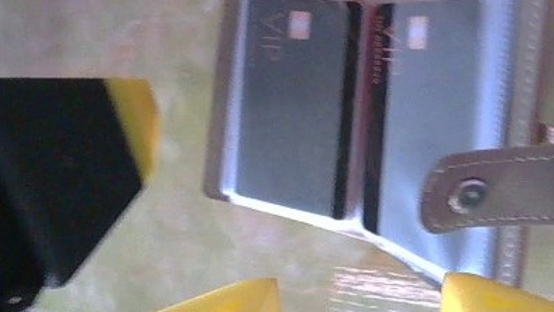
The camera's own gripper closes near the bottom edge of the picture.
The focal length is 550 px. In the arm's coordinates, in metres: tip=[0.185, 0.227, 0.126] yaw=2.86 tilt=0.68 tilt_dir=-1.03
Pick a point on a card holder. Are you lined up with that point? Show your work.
Card holder: pixel (377, 99)
Going straight down, the gripper lands at: (461, 234)
Gap right in the image ≈ -0.050 m
Gap up in the image ≈ 0.032 m
Image right, in the arm's axes = (cos(yaw), sin(yaw)) = (cos(2.86), sin(2.86)) = (-0.961, 0.278)
Image up, in the arm's axes = (-sin(yaw), cos(yaw)) = (-0.278, -0.961)
Move = gap right × image right + gap up × image up = -0.050 × (-0.961, 0.278) + 0.032 × (-0.278, -0.961) = (0.039, -0.045) m
Goal = tip + move = (0.185, 0.227) + (0.039, -0.045) = (0.224, 0.182) m
Length of the move = √(0.039² + (-0.045)²) = 0.060 m
Lined up (within 0.02 m)? 0.060 ≥ 0.02, so no
